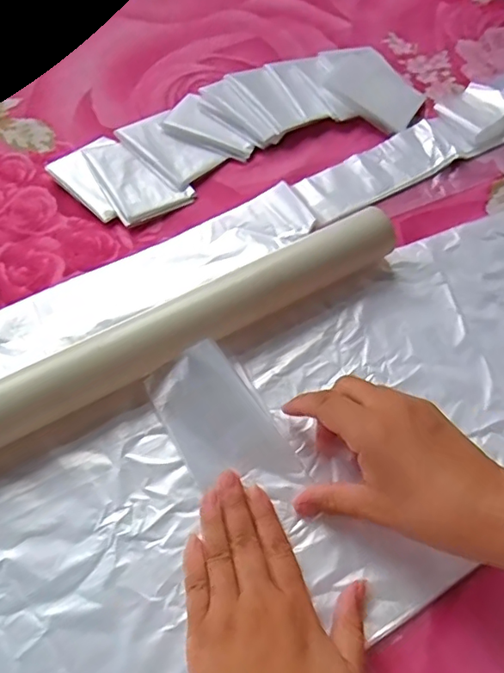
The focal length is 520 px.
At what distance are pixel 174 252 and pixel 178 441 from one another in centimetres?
15.4

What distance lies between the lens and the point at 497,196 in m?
0.442

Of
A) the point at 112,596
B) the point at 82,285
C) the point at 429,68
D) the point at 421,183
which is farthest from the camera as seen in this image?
the point at 429,68

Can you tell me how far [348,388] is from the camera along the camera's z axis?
0.312 meters

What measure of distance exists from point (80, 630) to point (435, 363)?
0.911 ft

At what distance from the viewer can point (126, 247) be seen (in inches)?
16.40

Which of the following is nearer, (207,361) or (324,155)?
(207,361)

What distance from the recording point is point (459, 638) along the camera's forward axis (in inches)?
11.47

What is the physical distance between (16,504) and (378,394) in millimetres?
228

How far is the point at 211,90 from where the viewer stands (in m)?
0.475

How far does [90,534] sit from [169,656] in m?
0.081

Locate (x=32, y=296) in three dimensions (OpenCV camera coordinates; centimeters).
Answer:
(-16.3, -3.0, 38.7)

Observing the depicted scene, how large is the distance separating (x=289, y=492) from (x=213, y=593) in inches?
2.97

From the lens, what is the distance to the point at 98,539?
0.312m

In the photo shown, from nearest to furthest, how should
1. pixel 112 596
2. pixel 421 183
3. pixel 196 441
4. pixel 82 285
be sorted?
pixel 112 596 → pixel 196 441 → pixel 82 285 → pixel 421 183

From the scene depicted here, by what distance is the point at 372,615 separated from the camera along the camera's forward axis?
0.969 ft

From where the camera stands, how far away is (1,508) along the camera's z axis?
0.319 m

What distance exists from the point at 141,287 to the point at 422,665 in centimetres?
29.9

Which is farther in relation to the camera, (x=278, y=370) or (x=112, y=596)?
(x=278, y=370)

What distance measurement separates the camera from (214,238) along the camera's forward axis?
0.417 metres

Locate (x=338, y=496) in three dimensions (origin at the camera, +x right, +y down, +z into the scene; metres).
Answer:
(0.050, 0.092, 0.303)

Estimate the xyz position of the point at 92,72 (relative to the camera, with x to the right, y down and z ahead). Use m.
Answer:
(-0.156, -0.257, 0.510)

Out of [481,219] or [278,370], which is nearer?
[278,370]
